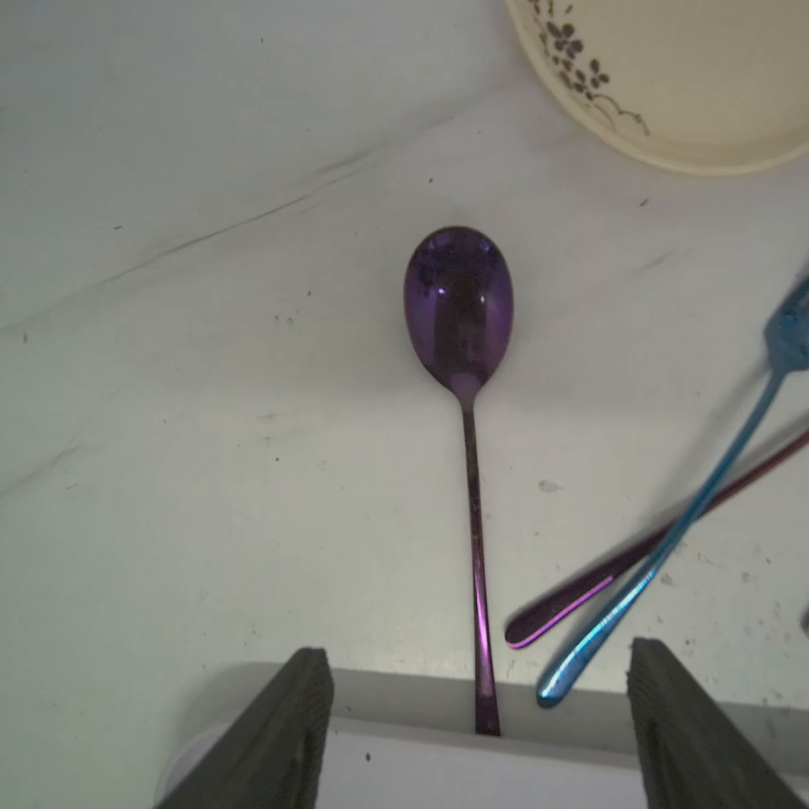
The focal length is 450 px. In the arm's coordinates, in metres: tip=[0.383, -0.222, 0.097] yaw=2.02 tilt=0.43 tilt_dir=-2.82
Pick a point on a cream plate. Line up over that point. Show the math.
Cream plate: pixel (716, 77)
Going straight down, the gripper lands at: (435, 531)
Error right in the picture ≈ 0.101 m
Error up in the picture ≈ 0.158 m
Picture right, in the arm's axes = (cos(yaw), sin(yaw)) = (cos(2.02), sin(2.02)) = (-0.434, 0.901)
Picture up, in the arm's axes = (-sin(yaw), cos(yaw)) = (-0.901, -0.434)
Move = error right × picture right + error up × picture up = 0.101 × (-0.434, 0.901) + 0.158 × (-0.901, -0.434) = (-0.186, 0.022) m
Goal = tip + move = (0.383, -0.222) + (-0.186, 0.022) = (0.197, -0.200) m
Distance to move = √((-0.186)² + 0.022²) = 0.187 m
Lined up before the move (within 0.02 m)? 0.187 ≥ 0.02, so no
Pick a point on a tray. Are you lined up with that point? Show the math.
Tray: pixel (457, 772)
Going straight down, the gripper lands at: (435, 531)
Error right in the picture ≈ 0.008 m
Error up in the picture ≈ -0.090 m
Picture right, in the arm's axes = (cos(yaw), sin(yaw)) = (cos(2.02), sin(2.02)) = (-0.434, 0.901)
Picture up, in the arm's axes = (-sin(yaw), cos(yaw)) = (-0.901, -0.434)
Move = error right × picture right + error up × picture up = 0.008 × (-0.434, 0.901) + (-0.090) × (-0.901, -0.434) = (0.078, 0.046) m
Goal = tip + move = (0.383, -0.222) + (0.078, 0.046) = (0.461, -0.176) m
Distance to move = √(0.078² + 0.046²) = 0.091 m
Lined up (within 0.02 m)? 0.091 ≥ 0.02, so no
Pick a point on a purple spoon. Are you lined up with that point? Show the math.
Purple spoon: pixel (460, 316)
Going straight down, the gripper lands at: (435, 531)
Error right in the picture ≈ 0.008 m
Error up in the picture ≈ 0.076 m
Picture right, in the arm's axes = (cos(yaw), sin(yaw)) = (cos(2.02), sin(2.02)) = (-0.434, 0.901)
Picture up, in the arm's axes = (-sin(yaw), cos(yaw)) = (-0.901, -0.434)
Move = error right × picture right + error up × picture up = 0.008 × (-0.434, 0.901) + 0.076 × (-0.901, -0.434) = (-0.072, -0.026) m
Goal = tip + move = (0.383, -0.222) + (-0.072, -0.026) = (0.311, -0.248) m
Distance to move = √((-0.072)² + (-0.026)²) = 0.077 m
Lined up (within 0.02 m)? 0.077 ≥ 0.02, so no
